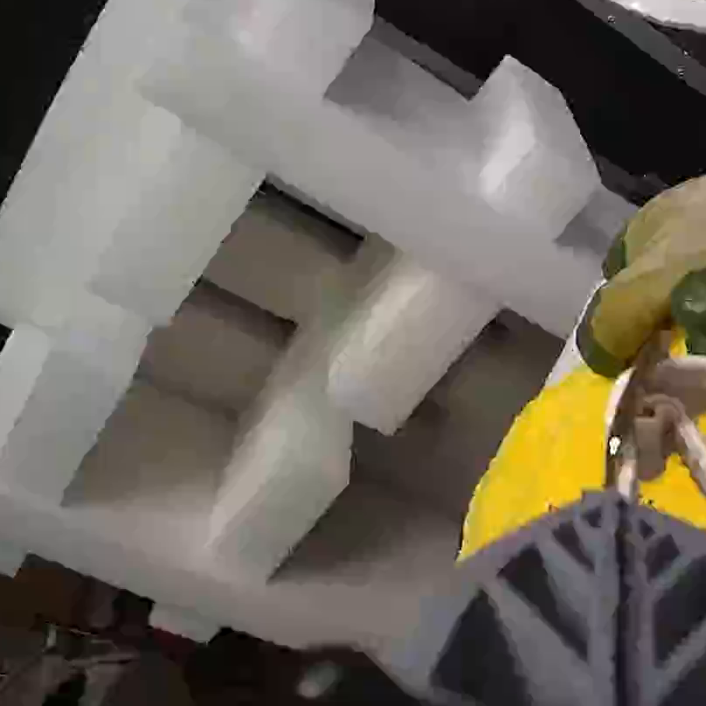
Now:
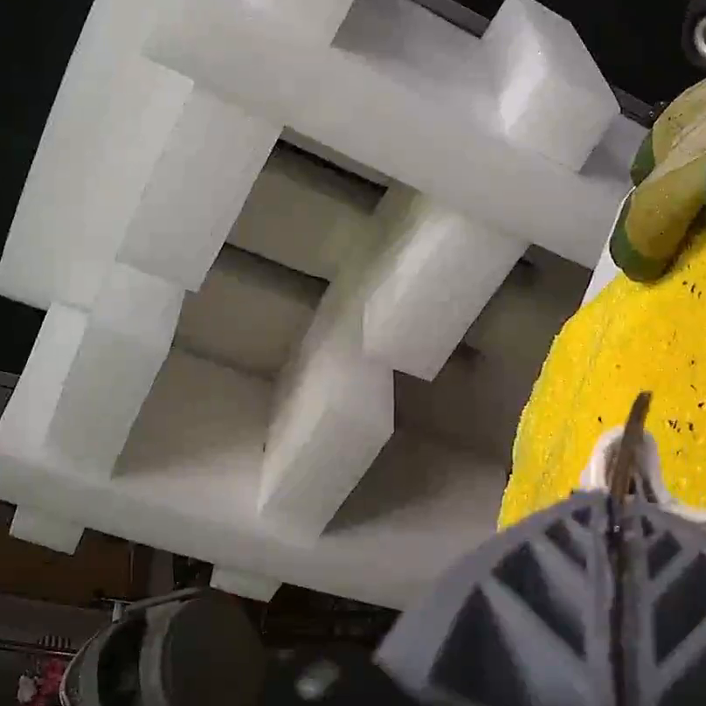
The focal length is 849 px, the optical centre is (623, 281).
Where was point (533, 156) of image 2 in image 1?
[513, 220]
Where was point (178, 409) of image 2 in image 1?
[135, 441]
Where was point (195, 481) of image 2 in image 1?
[144, 515]
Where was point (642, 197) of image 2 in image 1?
[611, 295]
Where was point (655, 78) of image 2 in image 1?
[640, 151]
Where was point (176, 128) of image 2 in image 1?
[161, 165]
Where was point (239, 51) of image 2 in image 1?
[232, 95]
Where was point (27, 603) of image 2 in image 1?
out of view
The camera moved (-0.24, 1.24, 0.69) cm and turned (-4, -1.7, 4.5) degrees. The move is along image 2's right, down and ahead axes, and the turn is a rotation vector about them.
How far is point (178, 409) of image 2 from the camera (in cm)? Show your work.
In image 1: (135, 441)
Lens distortion: too large to triangulate
Estimated depth ≈ 103.8 cm
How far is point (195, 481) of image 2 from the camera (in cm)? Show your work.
In image 1: (144, 515)
Lens distortion: too large to triangulate
Estimated depth ≈ 98.6 cm
